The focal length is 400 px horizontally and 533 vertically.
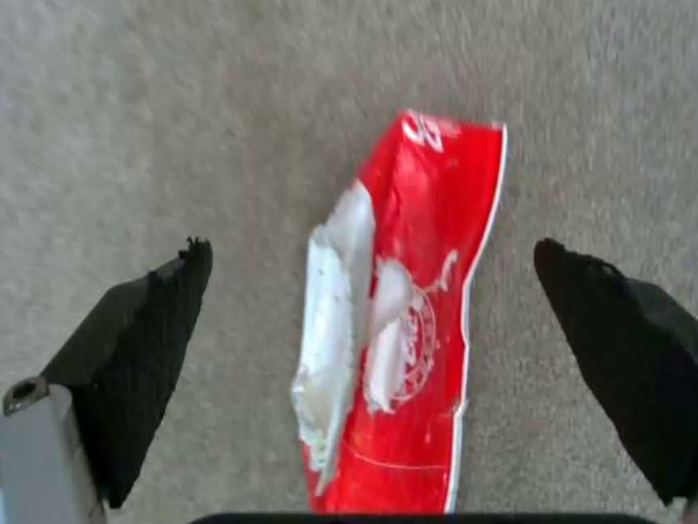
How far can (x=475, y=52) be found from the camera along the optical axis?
20.2 cm

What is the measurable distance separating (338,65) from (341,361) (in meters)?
0.115

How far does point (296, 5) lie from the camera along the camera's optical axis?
207mm

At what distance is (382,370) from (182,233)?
124mm

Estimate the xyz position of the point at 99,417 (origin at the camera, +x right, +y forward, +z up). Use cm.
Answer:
(-4.6, 7.1, -2.1)

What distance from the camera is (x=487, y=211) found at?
0.183m

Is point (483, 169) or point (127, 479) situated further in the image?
point (483, 169)

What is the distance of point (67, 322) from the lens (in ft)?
0.726

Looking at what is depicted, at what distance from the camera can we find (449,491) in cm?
18.3

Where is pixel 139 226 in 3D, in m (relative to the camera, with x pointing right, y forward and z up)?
(-0.116, 0.217, 0.015)

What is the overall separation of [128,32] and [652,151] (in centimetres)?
27.8

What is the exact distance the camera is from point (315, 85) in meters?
0.208

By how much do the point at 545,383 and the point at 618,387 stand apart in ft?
0.394

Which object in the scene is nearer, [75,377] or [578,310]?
[75,377]

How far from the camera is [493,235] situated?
20.3cm

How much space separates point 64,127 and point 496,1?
24.0 centimetres

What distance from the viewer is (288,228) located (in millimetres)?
211

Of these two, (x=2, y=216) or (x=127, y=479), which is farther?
(x=2, y=216)

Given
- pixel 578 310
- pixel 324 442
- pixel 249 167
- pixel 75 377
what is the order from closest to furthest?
pixel 75 377
pixel 578 310
pixel 324 442
pixel 249 167

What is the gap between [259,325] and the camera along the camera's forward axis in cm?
21.3

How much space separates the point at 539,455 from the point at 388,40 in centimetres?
17.9

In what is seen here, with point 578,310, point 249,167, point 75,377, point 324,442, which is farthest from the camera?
point 249,167

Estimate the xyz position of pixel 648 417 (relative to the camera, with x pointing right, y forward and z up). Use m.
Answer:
(0.063, 0.084, -0.025)
